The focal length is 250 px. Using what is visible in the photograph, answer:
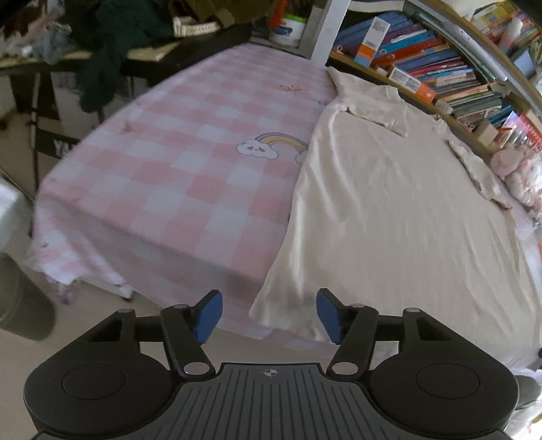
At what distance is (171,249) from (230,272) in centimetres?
4.3

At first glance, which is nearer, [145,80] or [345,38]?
[145,80]

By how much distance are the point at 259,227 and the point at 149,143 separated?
137mm

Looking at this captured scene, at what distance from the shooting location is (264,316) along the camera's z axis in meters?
0.166

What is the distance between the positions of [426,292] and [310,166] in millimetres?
167

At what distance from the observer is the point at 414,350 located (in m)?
0.059

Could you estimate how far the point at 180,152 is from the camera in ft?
0.708

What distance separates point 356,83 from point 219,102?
0.375m

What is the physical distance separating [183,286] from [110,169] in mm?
120

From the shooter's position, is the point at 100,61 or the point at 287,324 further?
the point at 100,61

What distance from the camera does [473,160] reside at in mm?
473

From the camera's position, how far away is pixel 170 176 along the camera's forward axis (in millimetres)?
195

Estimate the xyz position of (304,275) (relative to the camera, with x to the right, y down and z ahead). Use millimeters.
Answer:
(24, 35, 171)

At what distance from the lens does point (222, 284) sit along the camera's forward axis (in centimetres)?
17.5

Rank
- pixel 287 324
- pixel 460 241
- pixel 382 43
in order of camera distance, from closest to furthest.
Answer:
pixel 287 324, pixel 460 241, pixel 382 43

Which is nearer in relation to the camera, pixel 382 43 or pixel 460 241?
pixel 460 241

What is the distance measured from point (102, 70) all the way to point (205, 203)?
380 millimetres

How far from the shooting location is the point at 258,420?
1.60 inches

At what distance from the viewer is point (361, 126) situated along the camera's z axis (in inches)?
13.39

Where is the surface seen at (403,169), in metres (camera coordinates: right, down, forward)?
(0.183, -0.075, 0.301)

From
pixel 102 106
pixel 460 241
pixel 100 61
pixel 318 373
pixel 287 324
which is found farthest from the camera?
pixel 102 106

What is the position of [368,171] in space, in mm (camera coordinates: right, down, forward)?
(115, -62, 271)

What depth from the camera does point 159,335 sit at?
0.082 metres
